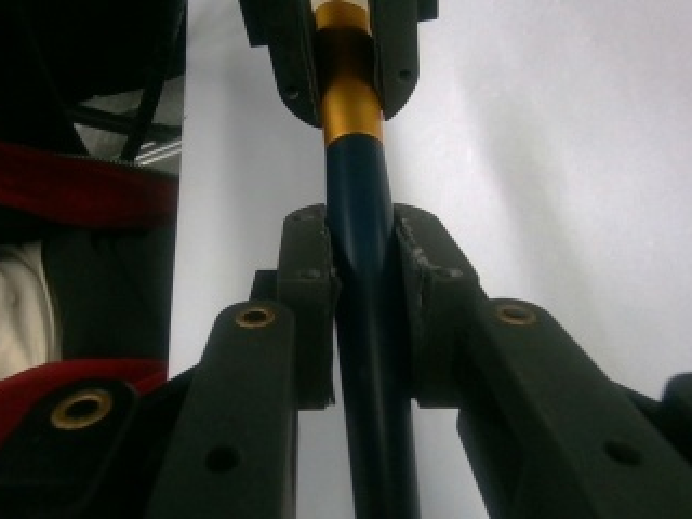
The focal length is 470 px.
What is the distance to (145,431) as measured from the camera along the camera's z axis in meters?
0.061

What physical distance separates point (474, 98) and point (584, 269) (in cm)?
9.2

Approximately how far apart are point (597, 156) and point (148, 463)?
179mm

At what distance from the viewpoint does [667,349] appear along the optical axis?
0.461ft

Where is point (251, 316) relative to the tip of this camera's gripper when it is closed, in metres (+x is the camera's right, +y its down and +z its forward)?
(-0.019, 0.003, -0.037)

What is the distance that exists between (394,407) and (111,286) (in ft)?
0.710

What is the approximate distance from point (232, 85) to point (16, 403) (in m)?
0.189

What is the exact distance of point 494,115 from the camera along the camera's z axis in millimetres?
200

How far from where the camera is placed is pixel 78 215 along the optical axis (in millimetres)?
268

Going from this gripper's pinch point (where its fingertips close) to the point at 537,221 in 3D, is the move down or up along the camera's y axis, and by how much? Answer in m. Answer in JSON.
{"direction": "up", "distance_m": 0.020}

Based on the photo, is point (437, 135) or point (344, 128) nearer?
point (344, 128)

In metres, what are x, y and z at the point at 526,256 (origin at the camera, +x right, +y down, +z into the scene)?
(0.063, -0.001, 0.166)

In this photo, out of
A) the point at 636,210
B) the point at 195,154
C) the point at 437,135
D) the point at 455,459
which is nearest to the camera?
the point at 455,459

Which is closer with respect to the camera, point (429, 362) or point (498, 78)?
point (429, 362)

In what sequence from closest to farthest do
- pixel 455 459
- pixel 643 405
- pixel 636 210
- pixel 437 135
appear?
pixel 643 405 → pixel 455 459 → pixel 636 210 → pixel 437 135

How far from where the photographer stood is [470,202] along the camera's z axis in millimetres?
183

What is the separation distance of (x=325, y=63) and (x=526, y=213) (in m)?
0.105

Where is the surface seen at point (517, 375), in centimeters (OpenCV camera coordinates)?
(2.2, 1.5, 6.1)

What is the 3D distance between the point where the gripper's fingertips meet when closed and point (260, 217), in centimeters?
10.9

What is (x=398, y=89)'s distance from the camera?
95 mm

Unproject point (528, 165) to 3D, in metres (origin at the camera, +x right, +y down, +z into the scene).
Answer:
(0.070, -0.036, 0.184)

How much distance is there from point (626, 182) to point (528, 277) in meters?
0.050

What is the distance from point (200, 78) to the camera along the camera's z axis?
0.904 ft

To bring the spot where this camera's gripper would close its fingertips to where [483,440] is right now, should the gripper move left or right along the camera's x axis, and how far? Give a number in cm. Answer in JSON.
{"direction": "right", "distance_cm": 1.7}

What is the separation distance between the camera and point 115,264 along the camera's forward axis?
10.33 inches

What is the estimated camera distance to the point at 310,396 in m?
0.081

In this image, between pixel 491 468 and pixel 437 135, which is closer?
pixel 491 468
